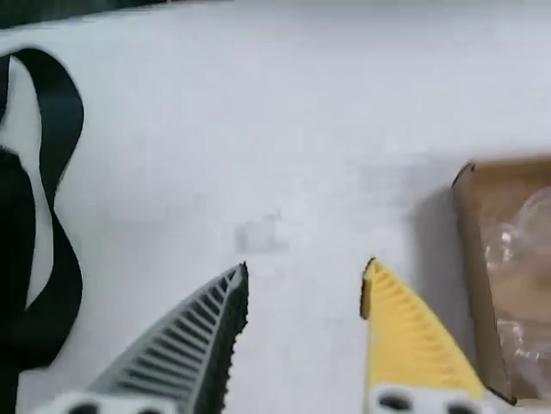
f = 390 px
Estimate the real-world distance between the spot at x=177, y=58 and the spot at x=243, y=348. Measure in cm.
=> around 29.2 centimetres
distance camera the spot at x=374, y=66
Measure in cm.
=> around 35.5 centimetres
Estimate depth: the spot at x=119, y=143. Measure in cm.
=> around 38.4 centimetres
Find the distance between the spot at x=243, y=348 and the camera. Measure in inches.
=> around 12.0 inches
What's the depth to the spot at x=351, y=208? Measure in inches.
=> around 12.8 inches
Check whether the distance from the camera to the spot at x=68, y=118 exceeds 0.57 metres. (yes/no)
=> no
